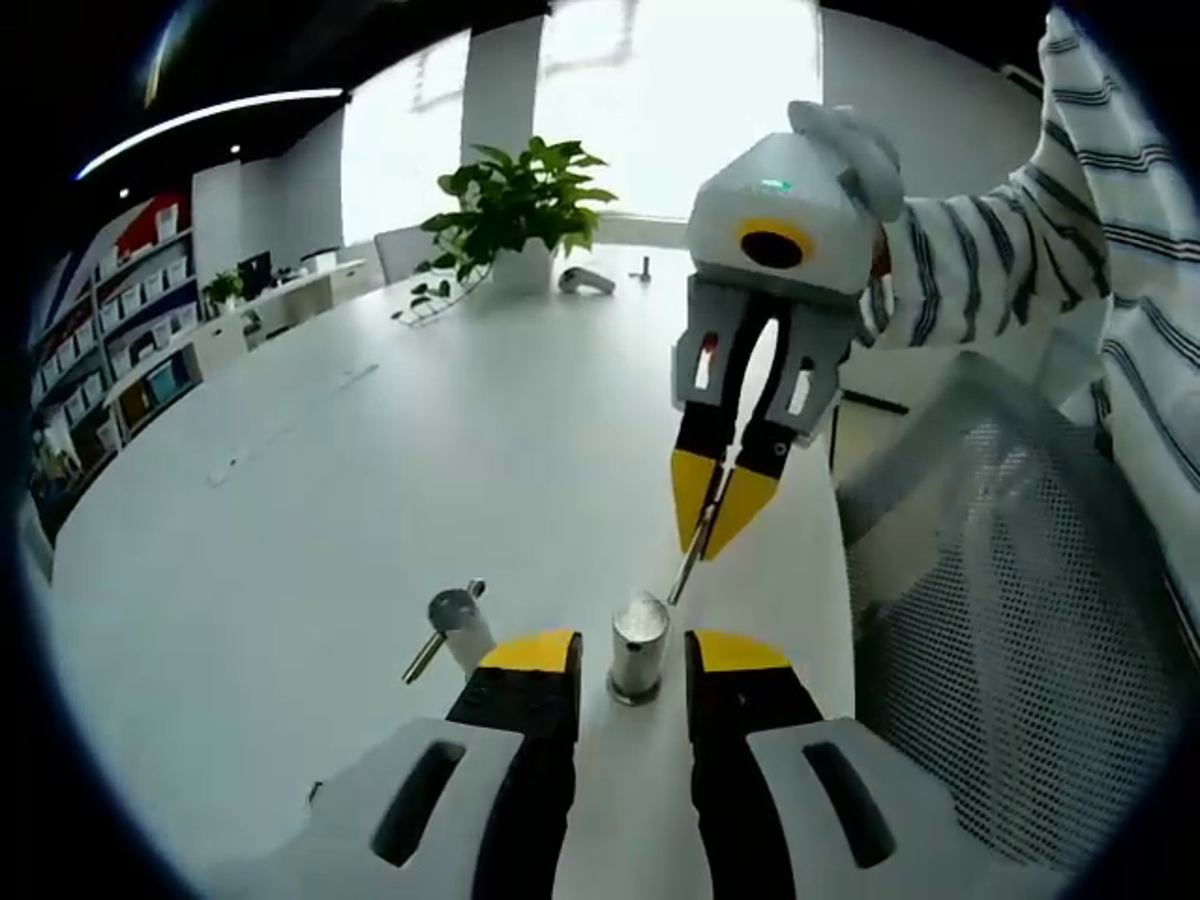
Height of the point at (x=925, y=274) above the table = 19 centimetres
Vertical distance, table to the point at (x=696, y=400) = 11 centimetres
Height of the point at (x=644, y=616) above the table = 7 centimetres
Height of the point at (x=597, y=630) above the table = 0 centimetres
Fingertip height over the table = 7 centimetres
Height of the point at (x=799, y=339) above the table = 14 centimetres
